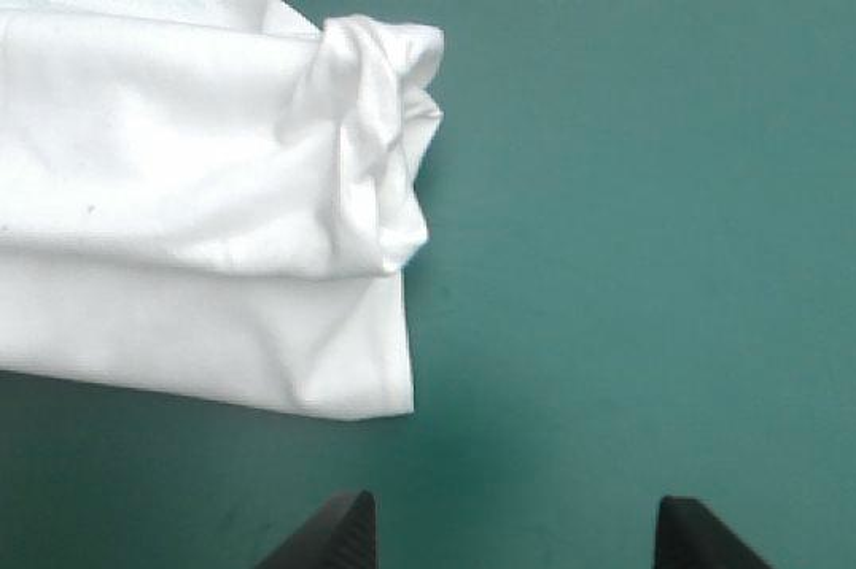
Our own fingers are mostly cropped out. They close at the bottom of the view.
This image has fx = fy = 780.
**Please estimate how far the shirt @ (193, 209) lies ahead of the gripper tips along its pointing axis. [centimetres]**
13.7

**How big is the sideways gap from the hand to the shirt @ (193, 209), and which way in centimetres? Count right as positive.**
-9.8

